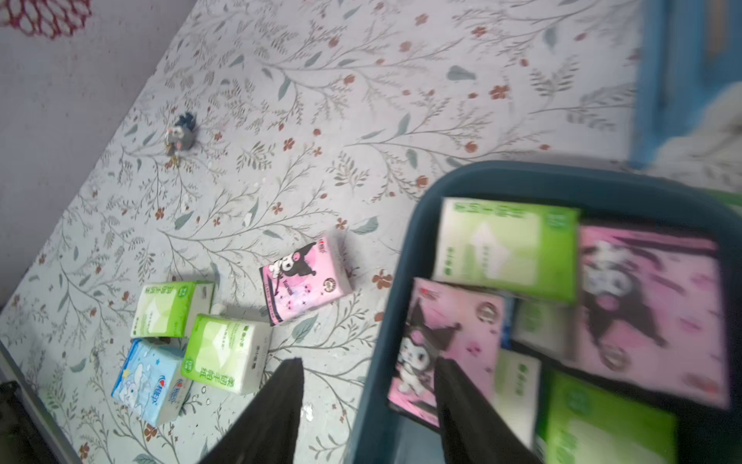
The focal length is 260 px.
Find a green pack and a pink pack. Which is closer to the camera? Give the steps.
Green pack: pixel (506, 245), depth ≈ 14.8 cm
Pink pack: pixel (305, 279), depth ≈ 22.1 cm
Depths: 14.8 < 22.1
Answer: green pack
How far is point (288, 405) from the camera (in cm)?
8.0
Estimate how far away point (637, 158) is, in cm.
18.7
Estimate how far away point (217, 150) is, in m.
0.36
